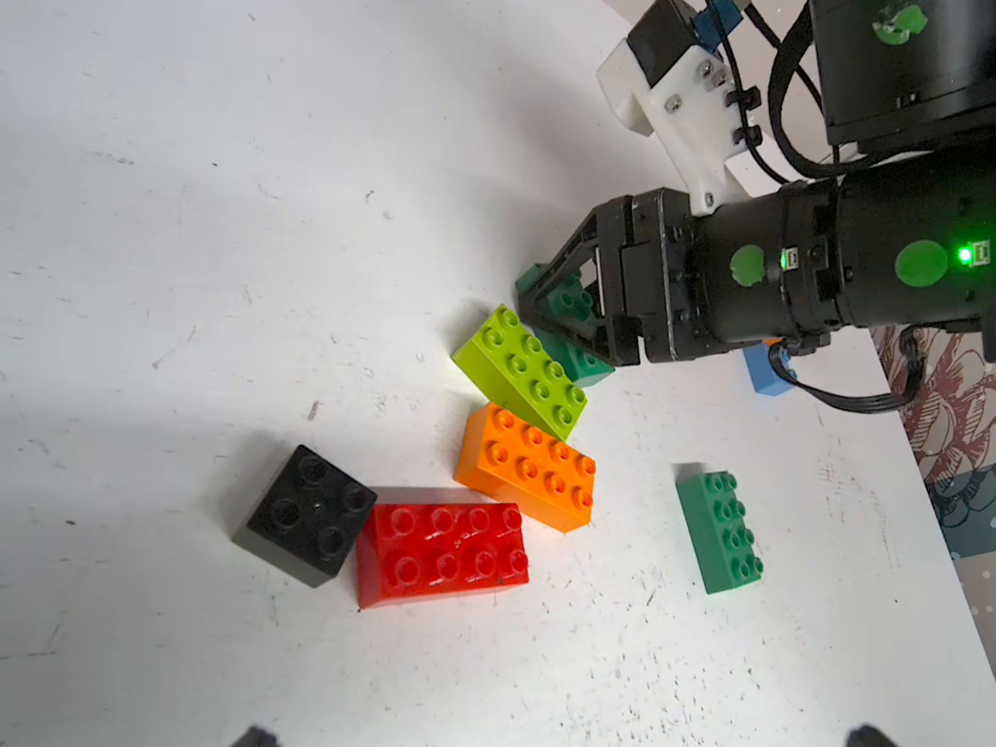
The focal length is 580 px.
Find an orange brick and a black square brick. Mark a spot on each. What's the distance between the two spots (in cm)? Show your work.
Orange brick: at (518, 464), depth ≈ 25.2 cm
Black square brick: at (300, 532), depth ≈ 18.4 cm
Offset in the image plane ≈ 6.7 cm
Depth offset = 25.2 - 18.4 = 6.8 cm
Total distance = sqrt(offset in the image plane^2 + depth offset^2) = sqrt(6.7^2 + 6.8^2) = 9.5 cm
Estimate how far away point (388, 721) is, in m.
0.202
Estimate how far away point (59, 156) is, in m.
0.194
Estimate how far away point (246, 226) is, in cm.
22.9
